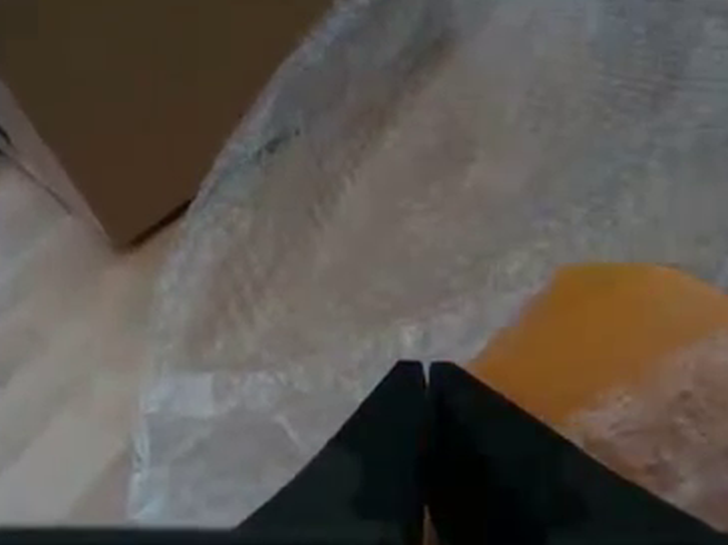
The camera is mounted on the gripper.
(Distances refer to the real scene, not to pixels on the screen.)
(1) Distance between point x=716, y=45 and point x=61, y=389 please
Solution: 30.9 centimetres
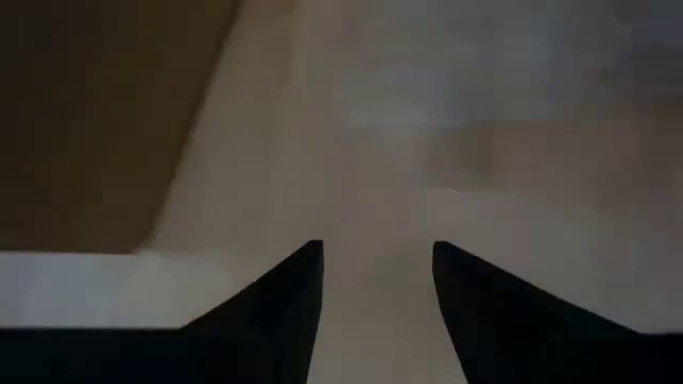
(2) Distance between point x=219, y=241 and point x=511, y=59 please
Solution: 21.6 centimetres
